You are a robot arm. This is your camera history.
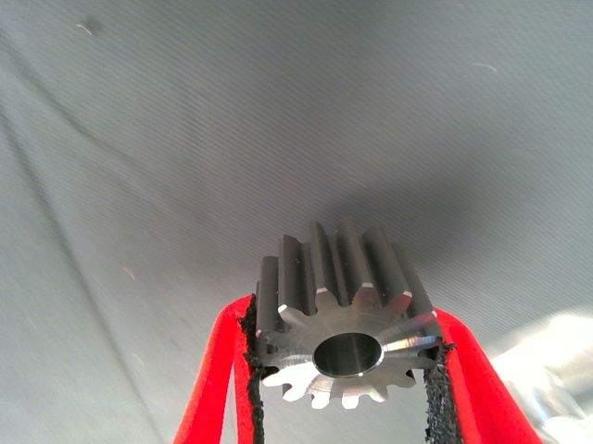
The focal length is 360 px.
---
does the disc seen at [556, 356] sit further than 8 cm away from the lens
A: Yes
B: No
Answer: A
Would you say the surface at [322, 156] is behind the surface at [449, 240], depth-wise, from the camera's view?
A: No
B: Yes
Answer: A
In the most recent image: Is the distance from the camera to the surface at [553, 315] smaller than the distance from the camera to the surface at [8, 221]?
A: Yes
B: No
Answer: B
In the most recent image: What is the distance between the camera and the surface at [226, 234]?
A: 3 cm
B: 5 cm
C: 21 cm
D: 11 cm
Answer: D
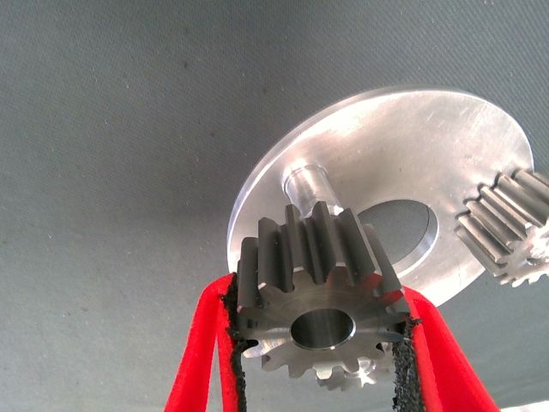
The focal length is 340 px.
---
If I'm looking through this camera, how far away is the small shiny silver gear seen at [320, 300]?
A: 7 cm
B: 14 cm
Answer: A
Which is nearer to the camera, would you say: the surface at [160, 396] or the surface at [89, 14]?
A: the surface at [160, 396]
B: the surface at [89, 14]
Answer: B
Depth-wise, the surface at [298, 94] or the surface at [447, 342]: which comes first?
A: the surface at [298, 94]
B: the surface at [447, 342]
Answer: B
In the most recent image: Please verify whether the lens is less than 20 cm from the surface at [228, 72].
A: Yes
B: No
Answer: A
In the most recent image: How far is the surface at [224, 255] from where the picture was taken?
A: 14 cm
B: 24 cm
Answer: A
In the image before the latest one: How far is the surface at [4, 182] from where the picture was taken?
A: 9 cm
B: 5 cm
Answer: A
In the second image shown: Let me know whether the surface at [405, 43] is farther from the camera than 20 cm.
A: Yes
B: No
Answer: B
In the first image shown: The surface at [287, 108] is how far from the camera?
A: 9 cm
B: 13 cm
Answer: A
